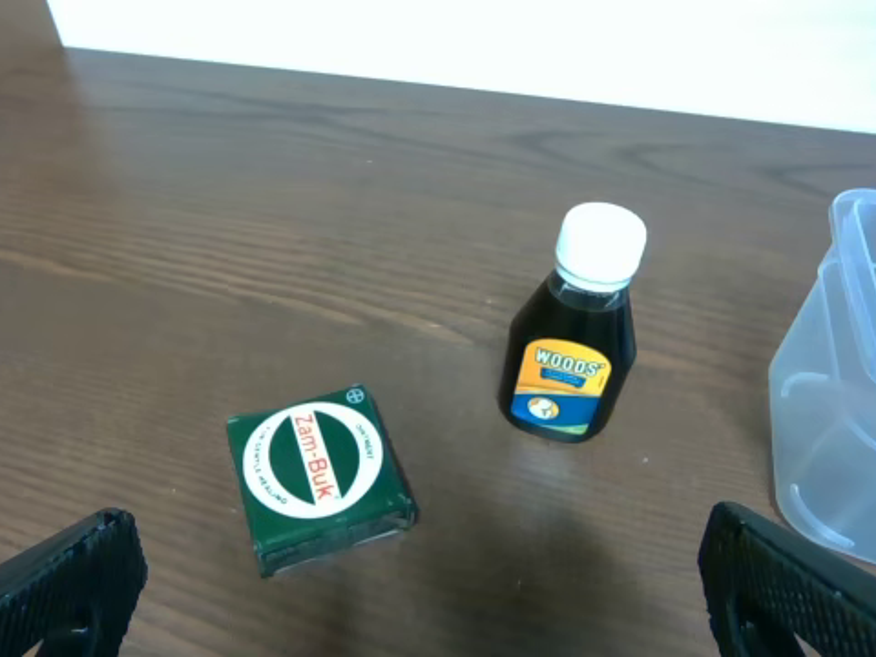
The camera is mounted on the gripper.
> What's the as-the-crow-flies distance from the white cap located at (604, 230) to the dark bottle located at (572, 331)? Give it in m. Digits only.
0.043
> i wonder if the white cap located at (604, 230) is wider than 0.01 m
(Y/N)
Y
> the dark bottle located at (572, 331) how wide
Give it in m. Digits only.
0.046
